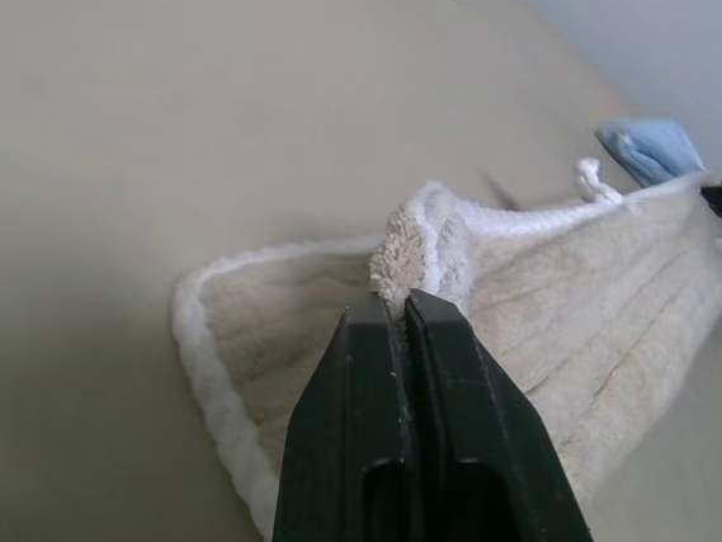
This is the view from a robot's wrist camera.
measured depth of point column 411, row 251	10 centimetres.
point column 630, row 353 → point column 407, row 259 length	15 centimetres.
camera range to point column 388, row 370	7 centimetres.
